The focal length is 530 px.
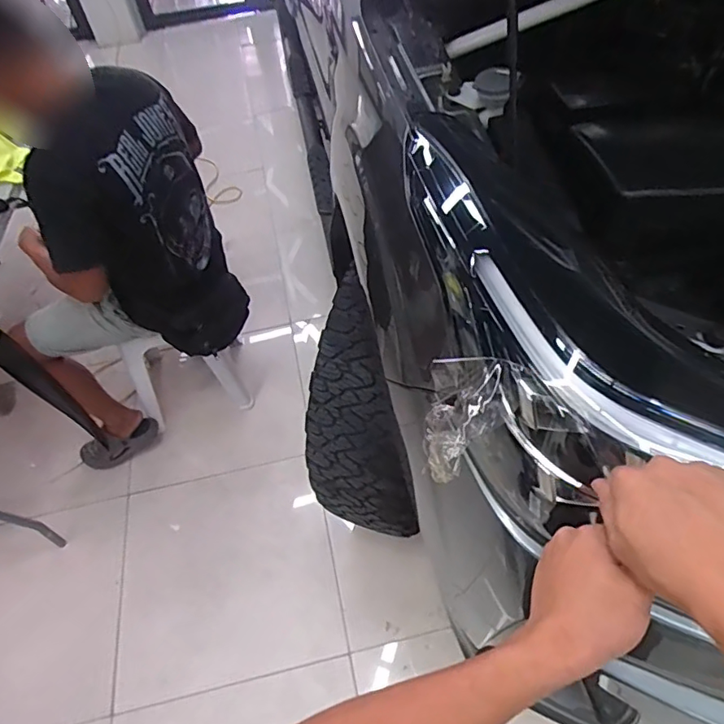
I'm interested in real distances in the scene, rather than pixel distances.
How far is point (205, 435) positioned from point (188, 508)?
0.25 m

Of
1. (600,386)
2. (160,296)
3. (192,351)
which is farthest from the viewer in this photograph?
(192,351)

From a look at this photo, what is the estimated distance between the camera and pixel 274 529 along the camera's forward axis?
158.2 cm

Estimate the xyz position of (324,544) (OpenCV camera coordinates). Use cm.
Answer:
(-11.1, 53.4, 153.6)

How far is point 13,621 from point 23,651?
0.291 feet

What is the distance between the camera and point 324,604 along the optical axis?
1.45m

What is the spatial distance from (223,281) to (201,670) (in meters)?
1.05

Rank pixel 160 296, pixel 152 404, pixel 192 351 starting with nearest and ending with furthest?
pixel 160 296, pixel 192 351, pixel 152 404

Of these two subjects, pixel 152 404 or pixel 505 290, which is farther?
pixel 152 404

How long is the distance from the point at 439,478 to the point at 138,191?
95.0 centimetres

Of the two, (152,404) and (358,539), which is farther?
(152,404)

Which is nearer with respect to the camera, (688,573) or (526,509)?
(688,573)

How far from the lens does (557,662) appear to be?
0.36 metres

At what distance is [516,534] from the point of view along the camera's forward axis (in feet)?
1.87

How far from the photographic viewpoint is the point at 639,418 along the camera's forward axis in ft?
1.56

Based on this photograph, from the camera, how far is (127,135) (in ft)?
3.58

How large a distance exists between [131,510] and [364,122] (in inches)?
51.04

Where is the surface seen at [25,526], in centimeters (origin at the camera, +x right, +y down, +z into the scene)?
(-100.7, 49.3, 157.4)

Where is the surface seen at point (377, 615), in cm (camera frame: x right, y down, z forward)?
(4.0, 67.1, 139.3)

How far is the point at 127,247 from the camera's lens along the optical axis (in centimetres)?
120.1

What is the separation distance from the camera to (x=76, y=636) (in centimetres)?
148.9

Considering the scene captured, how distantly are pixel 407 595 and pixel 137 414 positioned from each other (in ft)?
3.25

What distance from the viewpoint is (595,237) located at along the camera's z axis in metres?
0.70
